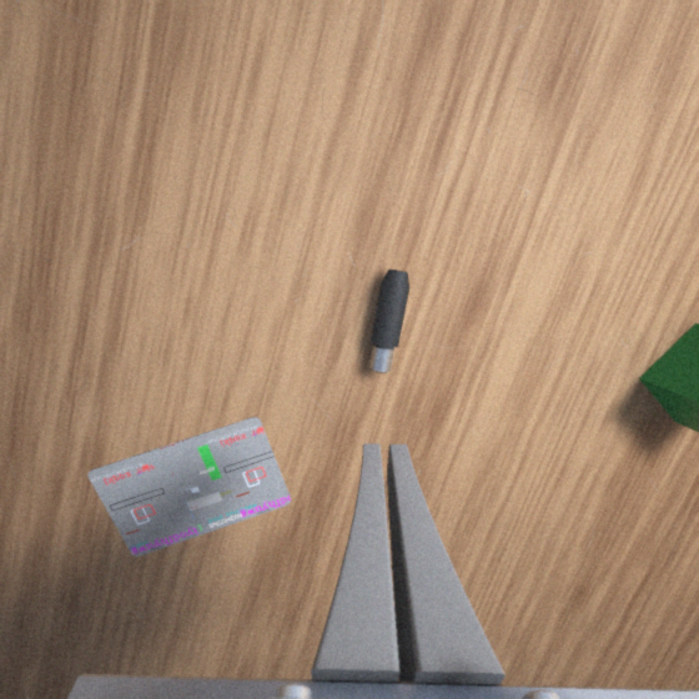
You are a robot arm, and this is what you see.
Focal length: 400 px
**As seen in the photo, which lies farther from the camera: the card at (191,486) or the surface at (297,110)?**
the card at (191,486)

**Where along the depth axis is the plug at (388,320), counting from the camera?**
18.2 cm

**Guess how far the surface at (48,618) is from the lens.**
20.9 cm

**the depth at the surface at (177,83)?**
15.7 cm

